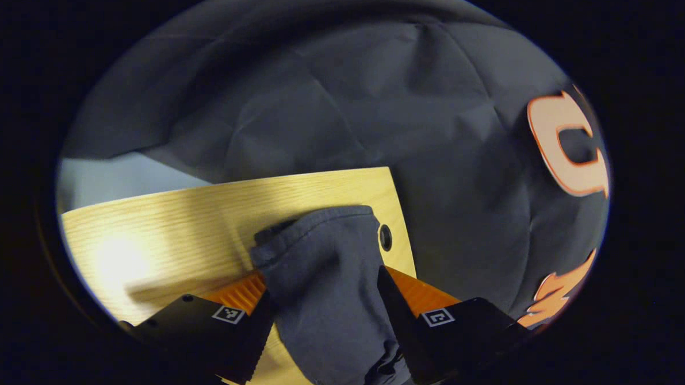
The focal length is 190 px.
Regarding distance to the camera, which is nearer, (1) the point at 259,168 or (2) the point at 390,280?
(2) the point at 390,280

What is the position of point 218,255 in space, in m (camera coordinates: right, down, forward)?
(-0.097, 0.057, 0.114)

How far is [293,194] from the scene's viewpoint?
0.667ft

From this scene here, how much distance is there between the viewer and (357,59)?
1.133 ft

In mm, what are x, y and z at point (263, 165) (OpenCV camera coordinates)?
(-259, -101, 563)

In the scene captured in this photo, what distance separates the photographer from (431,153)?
0.436 m

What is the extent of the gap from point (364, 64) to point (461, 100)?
26.6 cm

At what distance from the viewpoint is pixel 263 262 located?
135mm

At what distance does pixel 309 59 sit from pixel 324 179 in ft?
1.251

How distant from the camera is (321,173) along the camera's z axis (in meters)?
0.260

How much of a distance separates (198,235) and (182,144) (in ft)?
2.362

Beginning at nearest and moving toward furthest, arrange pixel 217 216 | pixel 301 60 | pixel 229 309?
1. pixel 229 309
2. pixel 217 216
3. pixel 301 60

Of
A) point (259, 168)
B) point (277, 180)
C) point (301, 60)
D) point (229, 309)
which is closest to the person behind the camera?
point (229, 309)

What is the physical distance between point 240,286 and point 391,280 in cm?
10.8

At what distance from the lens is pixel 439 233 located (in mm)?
445

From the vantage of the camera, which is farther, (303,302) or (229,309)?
(303,302)

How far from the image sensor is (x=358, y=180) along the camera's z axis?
34.3cm

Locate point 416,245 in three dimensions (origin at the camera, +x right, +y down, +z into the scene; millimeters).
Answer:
(219, 175, 494)

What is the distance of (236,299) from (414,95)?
0.530m

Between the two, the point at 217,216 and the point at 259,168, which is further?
the point at 259,168

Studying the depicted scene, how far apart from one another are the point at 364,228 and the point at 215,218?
0.199 metres

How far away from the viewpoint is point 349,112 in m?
0.458

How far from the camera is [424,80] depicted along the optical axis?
34.7 cm
